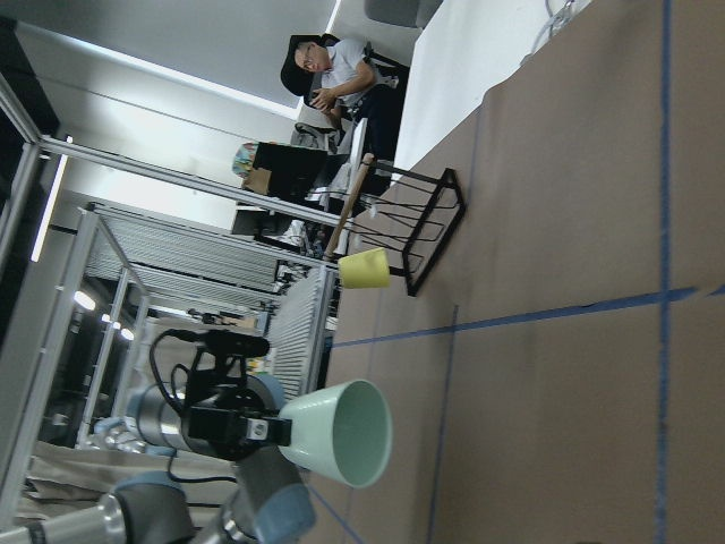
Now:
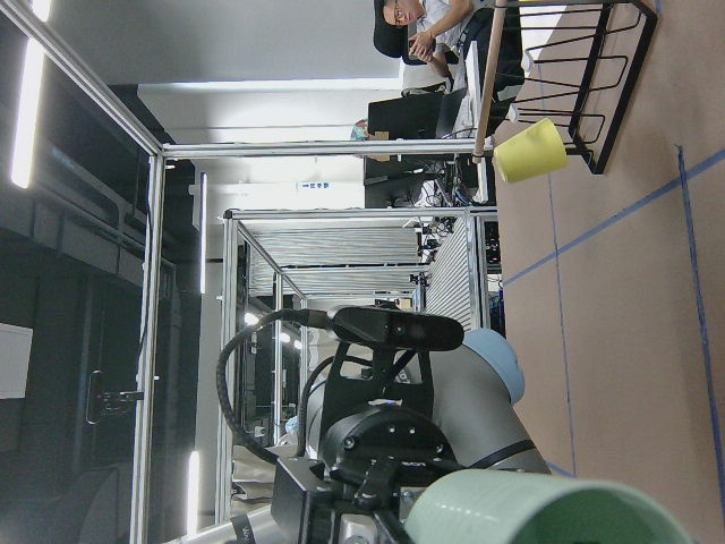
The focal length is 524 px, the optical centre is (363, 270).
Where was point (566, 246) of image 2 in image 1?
[381, 338]
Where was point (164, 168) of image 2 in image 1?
[38, 157]
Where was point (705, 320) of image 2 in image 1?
[441, 431]
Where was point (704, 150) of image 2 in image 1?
[468, 316]
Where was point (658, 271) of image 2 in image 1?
[427, 385]
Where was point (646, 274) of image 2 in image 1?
[420, 384]
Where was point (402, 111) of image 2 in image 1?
[288, 157]
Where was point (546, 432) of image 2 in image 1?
[333, 481]
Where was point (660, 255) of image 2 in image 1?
[430, 375]
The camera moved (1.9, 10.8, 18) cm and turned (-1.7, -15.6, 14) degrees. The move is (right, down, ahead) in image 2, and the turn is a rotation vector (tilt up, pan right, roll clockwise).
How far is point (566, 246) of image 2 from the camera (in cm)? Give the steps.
Match in image 1: (381, 338)
Lens distortion: small
Without the rotation = (381, 338) rotated by (1.7, 15.6, -14) degrees = (542, 301)
Parallax in y = 301 - 246 = 55 px
Pixels from centre = 301 - 270 = 31 px
Depth = (focal length * move down - pixels from centre * move ahead) / parallax = (524 * 10.8 - 31 * 18) / 55 = (5659.2 - 558) / 55 = 5101.2 / 55 = 92.7 cm
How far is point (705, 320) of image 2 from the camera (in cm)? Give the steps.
Match in image 1: (441, 431)
Lens distortion: small
Without the rotation = (441, 431) rotated by (1.7, 15.6, -14) degrees = (634, 384)
Parallax in x = 634 - 705 = -71 px
Pixels from centre = 634 - 363 = 271 px
Depth = (focal length * move right - pixels from centre * move ahead) / parallax = (524 * 1.9 - 271 * 18) / (-71) = (995.6 - 4878) / (-71) = -3882.4 / (-71) = 54.7 cm
